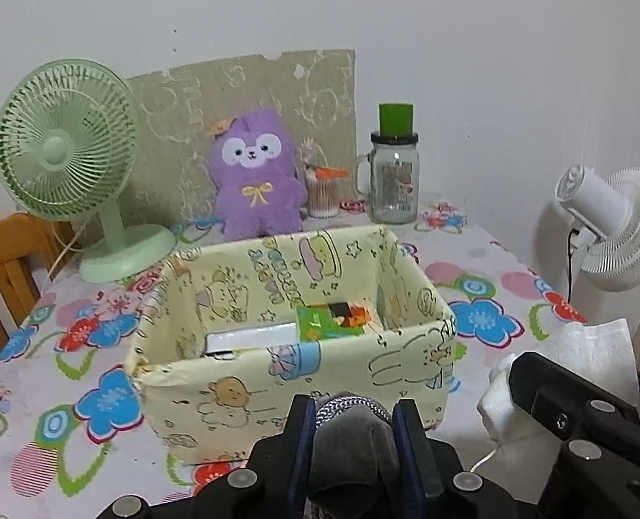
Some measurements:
### Depth check: is the green packet seen at 331,319 in front of point 103,461 from the camera's point of view?
A: No
B: Yes
A

### Given the green fan seen at 67,149 and the yellow fabric box seen at 297,366, return the one farther from the camera.
A: the green fan
B: the yellow fabric box
A

### If I'm looking through this camera, how far away is the purple plush toy seen at 257,183?
A: 100 centimetres
B: 185 centimetres
C: 54 centimetres
C

### What is the distance between the camera and point 309,263?
A: 33 centimetres
B: 258 centimetres
C: 66 centimetres
D: 130 centimetres
A

### how far away is the green packet seen at 331,319 from the green fan seen at 67,149
A: 37 centimetres
B: 9 centimetres
C: 76 centimetres
D: 18 centimetres
A

### Quick one: depth of point 498,422?
A: 12 centimetres
B: 8 centimetres
A

### Can you estimate how far the purple plush toy seen at 257,183 is from the yellow fabric box seen at 297,366?
A: 178 centimetres
B: 84 centimetres
C: 39 centimetres
C

### What depth would a depth sensor at the camera report for point 36,317?
A: 71 centimetres
B: 43 centimetres
B

